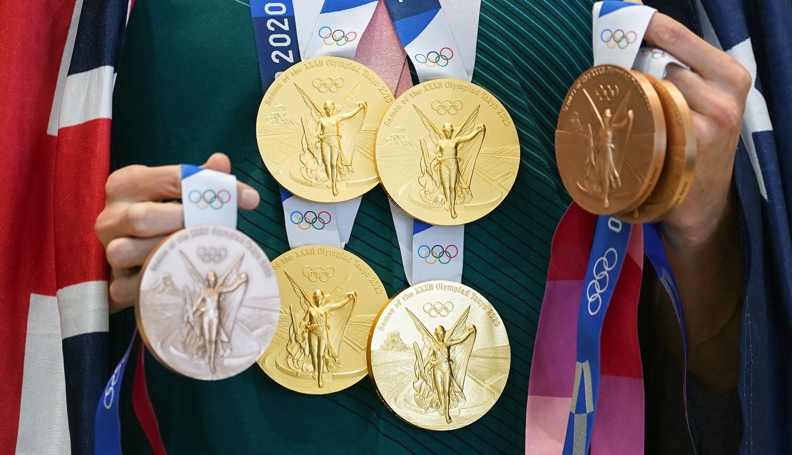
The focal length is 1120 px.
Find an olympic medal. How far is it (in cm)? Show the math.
Location: (208, 302)
Opposite edges: (204, 380), (212, 226)
Size in pixels = sqrt((212 - 204)**2 + (380 - 226)**2) = 154 px
Actual size ~ 8.6 cm
Depth = focal length * actual size / size in pixels = 1120 * 8.6 / 154 = 62.5 cm
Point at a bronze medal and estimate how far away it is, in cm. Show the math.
Location: (611, 139)
Opposite edges: (607, 214), (614, 66)
Size in pixels = sqrt((614 - 607)**2 + (214 - 66)**2) = 148 px
Actual size ~ 8.6 cm
Depth = focal length * actual size / size in pixels = 1120 * 8.6 / 148 = 65.1 cm
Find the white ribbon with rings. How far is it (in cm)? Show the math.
Location: (208, 197)
Opposite edges: (183, 165), (233, 228)
Size in pixels = sqrt((233 - 183)**2 + (228 - 165)**2) = 80 px
Actual size ~ 4.6 cm
Depth = focal length * actual size / size in pixels = 1120 * 4.6 / 80 = 64.4 cm
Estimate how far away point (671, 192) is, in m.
0.636
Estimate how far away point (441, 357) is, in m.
0.741
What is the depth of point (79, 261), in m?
0.725
